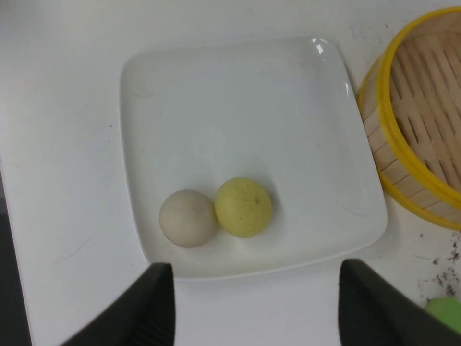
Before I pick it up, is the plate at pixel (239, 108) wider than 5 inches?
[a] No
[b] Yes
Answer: b
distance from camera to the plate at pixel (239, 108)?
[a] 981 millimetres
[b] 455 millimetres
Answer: b
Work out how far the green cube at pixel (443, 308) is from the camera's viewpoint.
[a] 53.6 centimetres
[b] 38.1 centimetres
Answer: b
